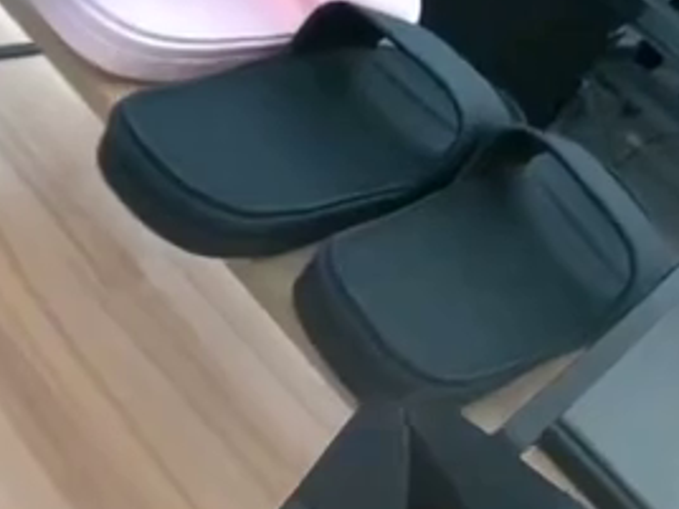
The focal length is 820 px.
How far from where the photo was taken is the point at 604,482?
526 mm

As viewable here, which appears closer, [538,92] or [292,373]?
[292,373]

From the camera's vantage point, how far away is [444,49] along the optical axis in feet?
1.279

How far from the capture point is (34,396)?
0.398m

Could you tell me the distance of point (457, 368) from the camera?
28.2cm

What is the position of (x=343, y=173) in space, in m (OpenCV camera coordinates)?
(0.001, -0.032, 0.331)

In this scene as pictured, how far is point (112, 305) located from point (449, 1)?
2237mm

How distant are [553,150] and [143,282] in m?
0.252

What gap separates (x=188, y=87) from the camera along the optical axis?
31.8 centimetres

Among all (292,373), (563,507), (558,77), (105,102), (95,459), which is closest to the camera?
(563,507)

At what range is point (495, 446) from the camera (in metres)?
0.086

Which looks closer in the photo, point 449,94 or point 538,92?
point 449,94

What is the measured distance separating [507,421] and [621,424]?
78.34 inches

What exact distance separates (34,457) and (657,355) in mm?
2321

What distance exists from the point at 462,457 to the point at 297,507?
0.068 ft

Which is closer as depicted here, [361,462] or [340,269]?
[361,462]

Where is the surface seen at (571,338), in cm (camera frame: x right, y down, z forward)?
(9.4, 3.4, 33.1)

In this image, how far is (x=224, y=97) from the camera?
0.325 metres

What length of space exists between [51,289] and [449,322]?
246 mm

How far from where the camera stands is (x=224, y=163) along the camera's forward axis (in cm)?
29.8

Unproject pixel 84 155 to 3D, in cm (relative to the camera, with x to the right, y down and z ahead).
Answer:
(-16.4, -6.3, 52.6)

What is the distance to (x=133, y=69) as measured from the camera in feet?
1.134

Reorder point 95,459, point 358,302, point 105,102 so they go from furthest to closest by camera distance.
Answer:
point 95,459
point 105,102
point 358,302
